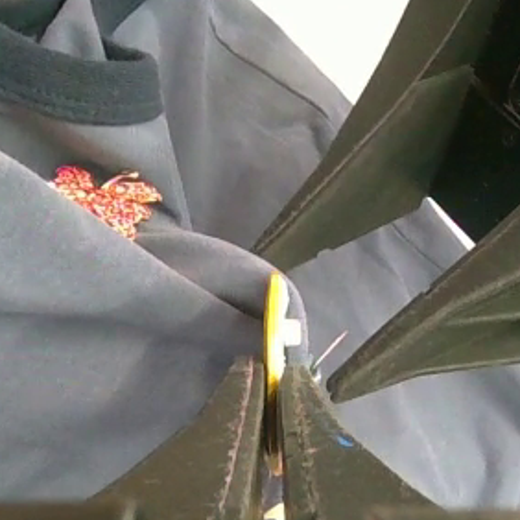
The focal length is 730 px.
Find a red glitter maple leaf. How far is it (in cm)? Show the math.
Location: (122, 200)
Edge pixels: (74, 166), (148, 217)
Size in pixels = sqrt((148 - 74)^2 + (217 - 166)^2) = 90 px
Actual size: about 2.4 cm
Distance from the camera = focal length * actual size / size in pixels = 730 * 2.4 / 90 = 19.5 cm
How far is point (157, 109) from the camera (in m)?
0.206
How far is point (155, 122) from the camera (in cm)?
20.5
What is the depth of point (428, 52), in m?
0.199
